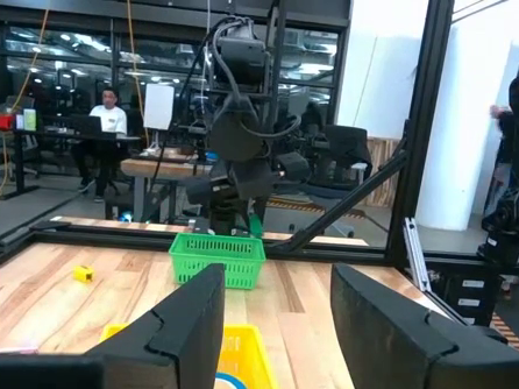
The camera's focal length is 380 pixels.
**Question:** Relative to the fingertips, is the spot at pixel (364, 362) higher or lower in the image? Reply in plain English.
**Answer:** In the image, the spot at pixel (364, 362) appears lower than the fingertips.

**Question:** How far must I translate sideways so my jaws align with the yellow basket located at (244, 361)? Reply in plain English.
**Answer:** Laterally, the yellow basket located at (244, 361) lies away from the gripper tips by 12 mm left.

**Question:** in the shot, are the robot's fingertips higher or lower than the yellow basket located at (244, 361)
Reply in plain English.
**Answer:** The robot's fingertips are higher in the shot.

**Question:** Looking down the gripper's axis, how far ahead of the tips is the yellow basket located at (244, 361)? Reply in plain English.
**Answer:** The gripper's remaining advance to be level with the yellow basket located at (244, 361) is 215 mm.

